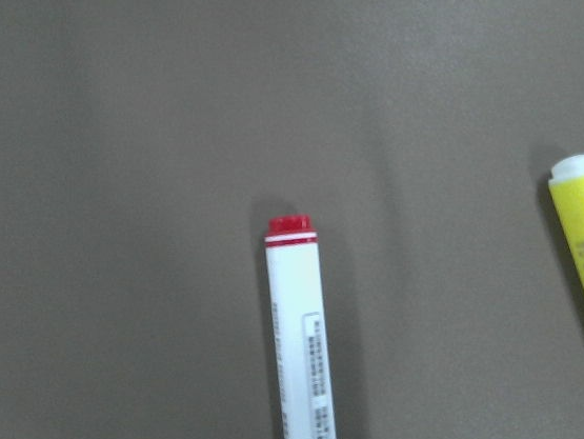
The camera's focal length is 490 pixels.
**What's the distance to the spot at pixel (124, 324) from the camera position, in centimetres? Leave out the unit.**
15.2

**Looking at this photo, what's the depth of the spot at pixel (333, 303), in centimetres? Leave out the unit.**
15.5

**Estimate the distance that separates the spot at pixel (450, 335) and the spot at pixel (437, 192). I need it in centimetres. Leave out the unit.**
4.6

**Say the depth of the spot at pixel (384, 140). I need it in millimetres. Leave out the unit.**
158

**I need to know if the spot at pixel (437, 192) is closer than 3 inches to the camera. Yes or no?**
no

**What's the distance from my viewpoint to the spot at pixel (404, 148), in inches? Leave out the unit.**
6.2

